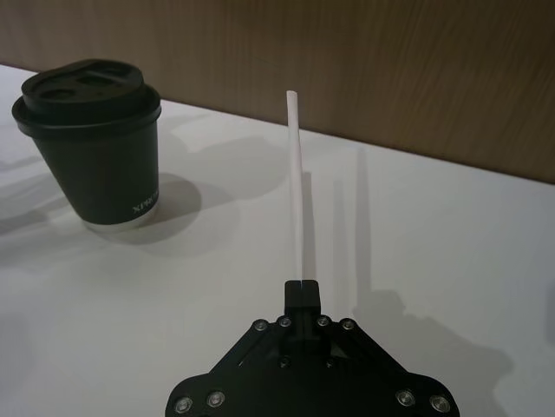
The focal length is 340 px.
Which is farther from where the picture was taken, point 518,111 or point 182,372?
point 518,111

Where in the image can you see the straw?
[299,173]

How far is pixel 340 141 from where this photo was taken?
0.413 m

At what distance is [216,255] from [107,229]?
0.285ft

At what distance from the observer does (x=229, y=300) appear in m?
0.230

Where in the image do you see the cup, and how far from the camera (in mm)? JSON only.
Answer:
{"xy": [105, 147], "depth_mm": 208}

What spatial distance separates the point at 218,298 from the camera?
0.754 ft

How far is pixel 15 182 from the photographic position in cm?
30.4

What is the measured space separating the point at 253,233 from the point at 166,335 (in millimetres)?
105

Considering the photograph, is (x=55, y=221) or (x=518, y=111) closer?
(x=55, y=221)

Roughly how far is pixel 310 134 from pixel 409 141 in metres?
0.117

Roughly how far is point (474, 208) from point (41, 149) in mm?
367

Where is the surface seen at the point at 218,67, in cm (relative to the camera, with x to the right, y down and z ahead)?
(-7.4, -17.3, 41.5)

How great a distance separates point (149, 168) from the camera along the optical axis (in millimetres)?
251

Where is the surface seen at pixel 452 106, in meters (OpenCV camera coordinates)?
(0.186, -0.110, 0.364)

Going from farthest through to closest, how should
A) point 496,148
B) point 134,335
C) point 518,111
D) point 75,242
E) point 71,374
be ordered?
point 496,148 → point 518,111 → point 75,242 → point 134,335 → point 71,374

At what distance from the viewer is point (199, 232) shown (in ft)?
0.907

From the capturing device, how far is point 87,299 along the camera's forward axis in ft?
0.721

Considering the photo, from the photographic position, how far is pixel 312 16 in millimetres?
351
